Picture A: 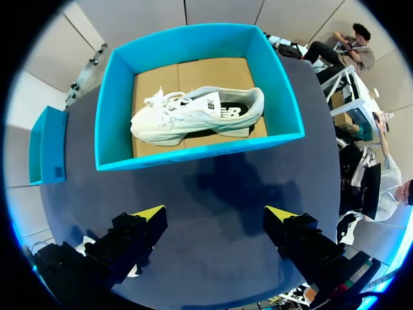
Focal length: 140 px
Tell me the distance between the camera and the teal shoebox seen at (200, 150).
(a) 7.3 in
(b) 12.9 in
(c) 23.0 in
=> (a) 7.3 in
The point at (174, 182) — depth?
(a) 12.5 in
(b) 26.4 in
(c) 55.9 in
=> (a) 12.5 in
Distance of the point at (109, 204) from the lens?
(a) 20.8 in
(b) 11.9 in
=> (b) 11.9 in
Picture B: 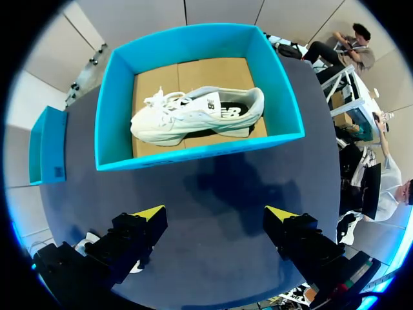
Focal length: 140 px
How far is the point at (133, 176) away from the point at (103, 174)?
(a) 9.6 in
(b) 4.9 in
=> (b) 4.9 in
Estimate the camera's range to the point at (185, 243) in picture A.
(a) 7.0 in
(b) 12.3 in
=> (b) 12.3 in
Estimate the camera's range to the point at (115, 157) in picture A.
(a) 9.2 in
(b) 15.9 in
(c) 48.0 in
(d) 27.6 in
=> (a) 9.2 in
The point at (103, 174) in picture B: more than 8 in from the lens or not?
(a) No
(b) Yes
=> (b) Yes
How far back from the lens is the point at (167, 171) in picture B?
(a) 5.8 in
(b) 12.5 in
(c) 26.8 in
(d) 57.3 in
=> (b) 12.5 in
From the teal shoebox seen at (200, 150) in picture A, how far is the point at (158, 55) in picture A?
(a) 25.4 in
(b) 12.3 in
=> (b) 12.3 in
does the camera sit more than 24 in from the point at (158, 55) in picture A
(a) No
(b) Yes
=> (a) No
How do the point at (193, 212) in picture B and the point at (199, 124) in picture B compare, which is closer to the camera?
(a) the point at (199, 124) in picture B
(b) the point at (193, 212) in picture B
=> (a) the point at (199, 124) in picture B
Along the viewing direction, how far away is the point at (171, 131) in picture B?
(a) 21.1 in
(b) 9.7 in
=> (b) 9.7 in
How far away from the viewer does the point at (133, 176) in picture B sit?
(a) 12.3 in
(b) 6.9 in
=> (a) 12.3 in
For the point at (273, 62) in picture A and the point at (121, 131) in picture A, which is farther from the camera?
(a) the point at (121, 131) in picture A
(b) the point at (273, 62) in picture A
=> (a) the point at (121, 131) in picture A
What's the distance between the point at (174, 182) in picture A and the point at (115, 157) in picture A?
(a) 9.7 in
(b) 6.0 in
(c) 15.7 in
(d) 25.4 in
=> (b) 6.0 in
